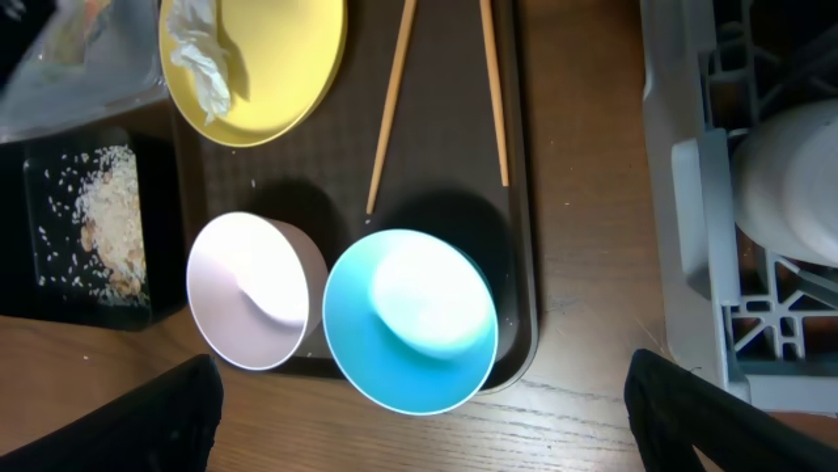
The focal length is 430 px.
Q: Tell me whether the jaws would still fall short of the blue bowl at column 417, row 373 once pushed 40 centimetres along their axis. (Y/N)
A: N
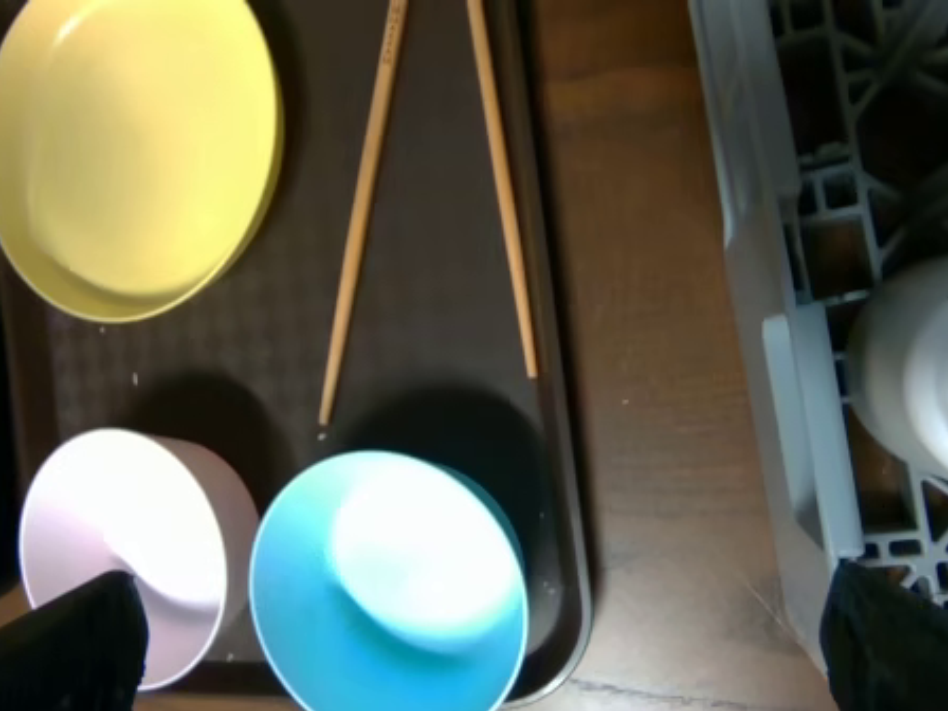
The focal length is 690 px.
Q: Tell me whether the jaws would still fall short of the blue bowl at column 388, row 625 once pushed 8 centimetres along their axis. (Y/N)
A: Y
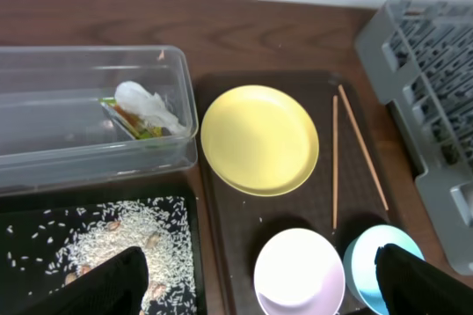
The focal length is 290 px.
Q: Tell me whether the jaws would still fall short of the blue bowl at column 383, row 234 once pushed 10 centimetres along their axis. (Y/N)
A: Y
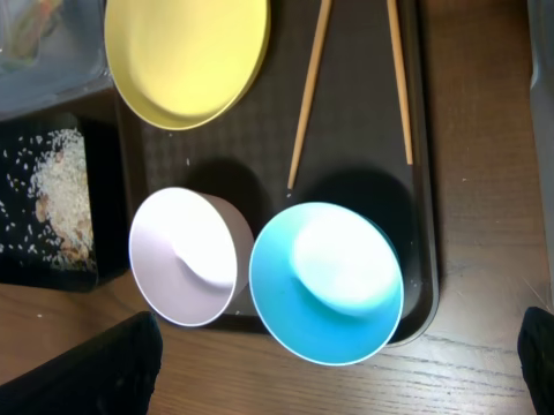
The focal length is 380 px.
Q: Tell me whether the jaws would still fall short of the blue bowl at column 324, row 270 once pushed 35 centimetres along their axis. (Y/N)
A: N
